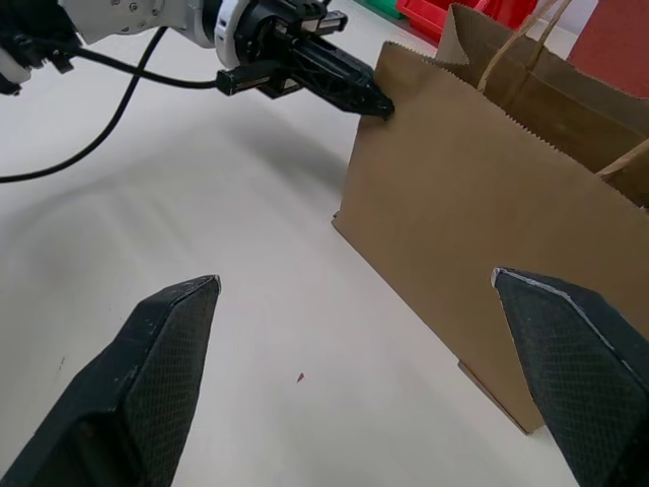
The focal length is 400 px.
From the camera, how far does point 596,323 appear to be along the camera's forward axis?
0.220ft

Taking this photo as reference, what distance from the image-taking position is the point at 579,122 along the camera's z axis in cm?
25.7

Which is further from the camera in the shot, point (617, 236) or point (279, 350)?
point (279, 350)

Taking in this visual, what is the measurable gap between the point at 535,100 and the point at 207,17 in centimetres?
22.6

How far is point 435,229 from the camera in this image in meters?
0.247

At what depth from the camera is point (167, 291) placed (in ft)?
0.286

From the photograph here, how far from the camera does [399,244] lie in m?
0.279

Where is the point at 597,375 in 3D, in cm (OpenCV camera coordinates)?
(4.6, 2.2, 6.5)

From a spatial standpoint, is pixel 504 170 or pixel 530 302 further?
pixel 504 170

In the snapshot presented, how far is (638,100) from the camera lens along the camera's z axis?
9.42 inches

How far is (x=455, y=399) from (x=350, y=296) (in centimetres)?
9.7

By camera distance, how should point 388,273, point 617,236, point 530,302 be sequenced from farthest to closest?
point 388,273
point 617,236
point 530,302

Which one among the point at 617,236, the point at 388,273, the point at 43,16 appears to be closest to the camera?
the point at 617,236

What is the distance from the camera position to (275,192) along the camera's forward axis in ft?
1.144

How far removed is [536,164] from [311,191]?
202mm

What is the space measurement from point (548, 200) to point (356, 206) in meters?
0.142

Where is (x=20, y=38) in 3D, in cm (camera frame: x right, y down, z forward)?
(-16.6, -11.4, 22.0)

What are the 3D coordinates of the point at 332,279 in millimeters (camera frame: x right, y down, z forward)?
(10, 27, 301)

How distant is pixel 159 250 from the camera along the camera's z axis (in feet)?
0.984

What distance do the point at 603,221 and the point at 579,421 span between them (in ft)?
0.422

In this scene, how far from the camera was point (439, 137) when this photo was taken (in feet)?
0.729

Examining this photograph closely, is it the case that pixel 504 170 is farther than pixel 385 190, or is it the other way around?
pixel 385 190

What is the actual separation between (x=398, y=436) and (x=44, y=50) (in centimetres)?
30.5
